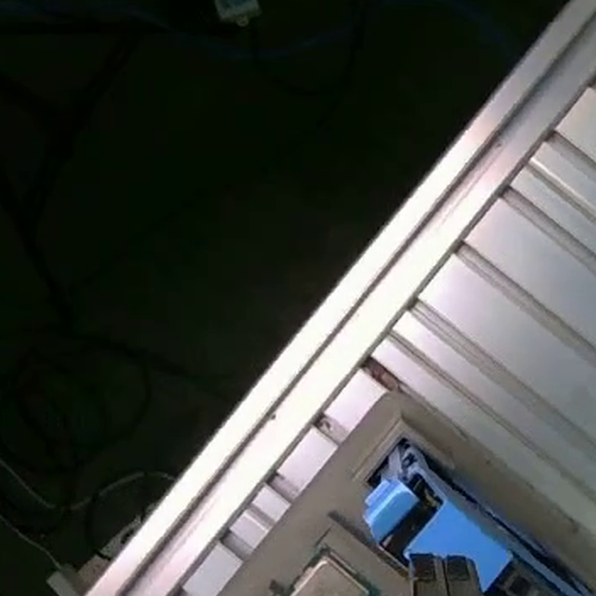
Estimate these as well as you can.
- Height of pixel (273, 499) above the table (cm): 0
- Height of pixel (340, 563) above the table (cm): 2
